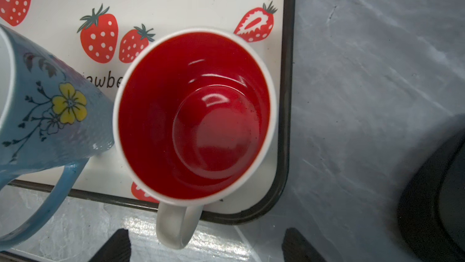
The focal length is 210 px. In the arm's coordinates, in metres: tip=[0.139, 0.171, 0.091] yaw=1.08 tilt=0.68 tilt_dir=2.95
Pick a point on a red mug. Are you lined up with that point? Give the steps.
Red mug: at (195, 107)
Where the gripper would land if lowered vertically: (229, 205)
Offset right in the picture ≈ -0.025 m
Offset up in the picture ≈ 0.073 m
Picture right, in the arm's axes = (cos(yaw), sin(yaw)) = (cos(1.08), sin(1.08)) = (0.471, 0.882)
Picture up, in the arm's axes = (-sin(yaw), cos(yaw)) = (-0.882, 0.471)
Move = offset right * picture right + offset up * picture up = -0.025 * (0.471, 0.882) + 0.073 * (-0.882, 0.471) = (-0.076, 0.012) m
Target = tip + move = (0.139, 0.171) + (-0.076, 0.012) = (0.063, 0.183) m
Length of the move = sqrt((-0.076)^2 + 0.012^2) = 0.077 m
Lined up (within 0.02 m)? 0.077 >= 0.02, so no
